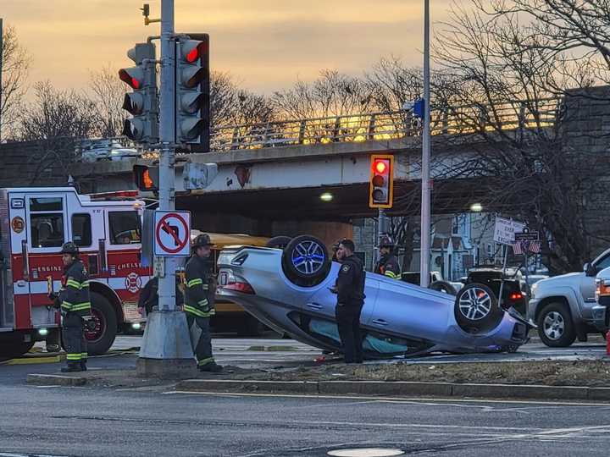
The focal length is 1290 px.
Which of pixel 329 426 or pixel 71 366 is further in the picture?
pixel 71 366

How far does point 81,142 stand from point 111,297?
3156 centimetres

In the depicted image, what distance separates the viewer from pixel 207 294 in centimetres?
1697

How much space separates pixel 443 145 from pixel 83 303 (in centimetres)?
1921

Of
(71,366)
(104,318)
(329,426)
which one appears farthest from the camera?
(104,318)

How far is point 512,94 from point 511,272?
94.1ft

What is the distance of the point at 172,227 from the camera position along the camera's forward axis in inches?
618

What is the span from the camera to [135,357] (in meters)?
21.2

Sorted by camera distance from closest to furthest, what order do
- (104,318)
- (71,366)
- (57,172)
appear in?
(71,366), (104,318), (57,172)

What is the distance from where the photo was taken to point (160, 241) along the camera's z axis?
614 inches

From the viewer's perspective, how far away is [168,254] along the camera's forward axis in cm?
1561

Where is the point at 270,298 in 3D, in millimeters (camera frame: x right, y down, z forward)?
(-455, 927, 17078)

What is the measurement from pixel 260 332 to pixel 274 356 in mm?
11498

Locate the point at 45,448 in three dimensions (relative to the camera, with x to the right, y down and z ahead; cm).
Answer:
(-194, 164, 959)

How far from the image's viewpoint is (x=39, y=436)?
10.5m

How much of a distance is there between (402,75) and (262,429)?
1971 inches

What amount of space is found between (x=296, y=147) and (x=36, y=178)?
41.7 feet

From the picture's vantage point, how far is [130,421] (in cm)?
1155

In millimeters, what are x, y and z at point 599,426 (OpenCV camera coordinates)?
(2316, 1563, 10125)

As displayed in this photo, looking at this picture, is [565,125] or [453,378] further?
[565,125]

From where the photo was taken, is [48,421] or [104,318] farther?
[104,318]

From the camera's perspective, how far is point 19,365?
20609mm

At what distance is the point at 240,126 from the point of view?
44625mm
